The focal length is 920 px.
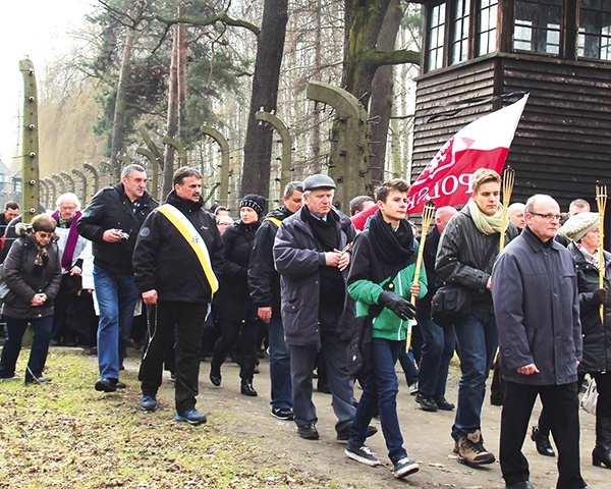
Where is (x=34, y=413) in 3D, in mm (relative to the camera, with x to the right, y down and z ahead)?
(-2328, 1446, 7875)

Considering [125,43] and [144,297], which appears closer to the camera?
[144,297]

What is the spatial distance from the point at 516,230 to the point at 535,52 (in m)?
10.7

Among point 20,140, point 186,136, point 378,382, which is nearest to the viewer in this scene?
point 378,382

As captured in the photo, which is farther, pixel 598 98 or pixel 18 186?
pixel 18 186

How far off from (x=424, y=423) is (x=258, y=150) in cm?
1094

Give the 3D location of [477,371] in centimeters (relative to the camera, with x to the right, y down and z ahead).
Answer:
(130, 96, 693)

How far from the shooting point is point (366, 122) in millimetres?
12820

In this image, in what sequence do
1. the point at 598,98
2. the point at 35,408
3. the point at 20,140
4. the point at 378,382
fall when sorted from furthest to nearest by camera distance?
1. the point at 598,98
2. the point at 20,140
3. the point at 35,408
4. the point at 378,382

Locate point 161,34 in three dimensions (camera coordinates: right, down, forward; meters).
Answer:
(-5.26, -7.68, 33.53)

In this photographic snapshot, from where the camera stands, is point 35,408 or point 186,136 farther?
point 186,136

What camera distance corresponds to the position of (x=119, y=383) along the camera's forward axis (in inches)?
356

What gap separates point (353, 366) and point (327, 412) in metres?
2.29

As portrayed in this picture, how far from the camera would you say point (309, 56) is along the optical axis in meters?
39.9

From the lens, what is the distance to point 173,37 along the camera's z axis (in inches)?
1212

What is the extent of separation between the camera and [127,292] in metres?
9.06

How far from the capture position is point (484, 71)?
17281 millimetres

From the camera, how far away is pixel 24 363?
1068cm

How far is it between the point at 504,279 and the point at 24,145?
7949mm

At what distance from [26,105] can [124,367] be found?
393 cm

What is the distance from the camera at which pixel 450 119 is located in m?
18.6

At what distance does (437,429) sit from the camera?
27.3 ft

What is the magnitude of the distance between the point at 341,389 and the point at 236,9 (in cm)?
3209
